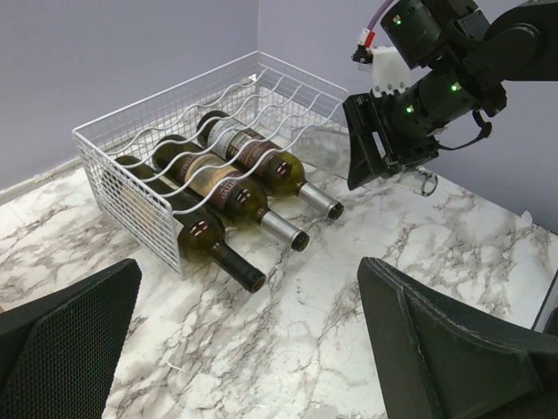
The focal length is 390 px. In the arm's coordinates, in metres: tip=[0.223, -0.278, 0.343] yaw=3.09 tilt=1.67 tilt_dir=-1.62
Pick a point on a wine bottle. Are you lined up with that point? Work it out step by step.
Wine bottle: pixel (201, 244)
Where the gripper would land if lowered straight down: below the image
Gap right in the image ≈ -0.056 m
Gap up in the image ≈ 0.240 m
Image right, in the arm's axes = (cos(yaw), sin(yaw)) = (cos(3.09), sin(3.09)) = (-0.999, 0.052)
Image up, in the arm's axes = (-sin(yaw), cos(yaw)) = (-0.052, -0.999)
Move = gap right × image right + gap up × image up = -0.056 × (-0.999, 0.052) + 0.240 × (-0.052, -0.999) = (0.043, -0.243) m
New position = tip + move = (0.223, -0.278) + (0.043, -0.243) = (0.266, -0.521) m
Distance to move = √(0.043² + (-0.243)²) = 0.247 m
Lined up (within 0.02 m)? 0.247 ≥ 0.02, so no
